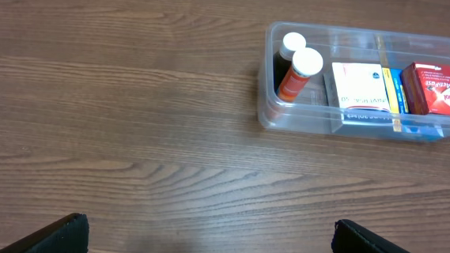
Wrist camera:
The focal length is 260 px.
For the fingers to line up with the container at <346, 45>, the hand should shift 203 millimetres right.
As far as I can tell, the white cap at <308, 58> is 286 millimetres from the camera.
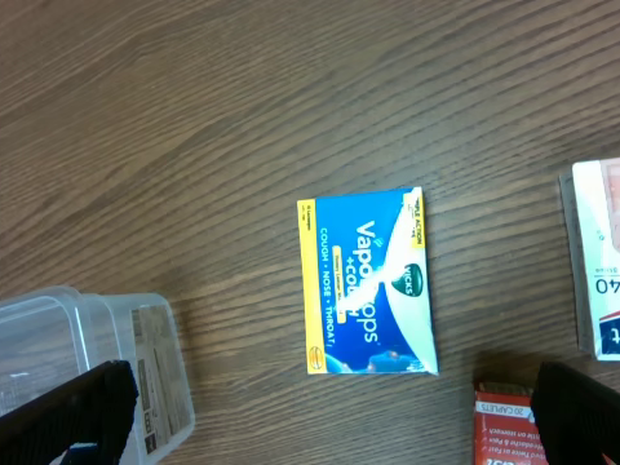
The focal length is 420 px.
For the fingers to line up with the container at <0, 353>, the hand should shift 294 millimetres left.
As far as I can tell, the container at <0, 353> is 370 millimetres from the camera.
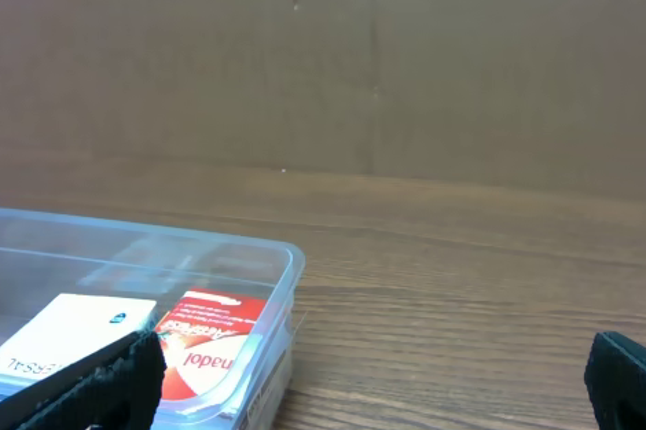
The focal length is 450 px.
For the fingers to line up with the container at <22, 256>, the hand should shift 264 millimetres left.
As far as I can tell, the container is 336 millimetres from the camera.
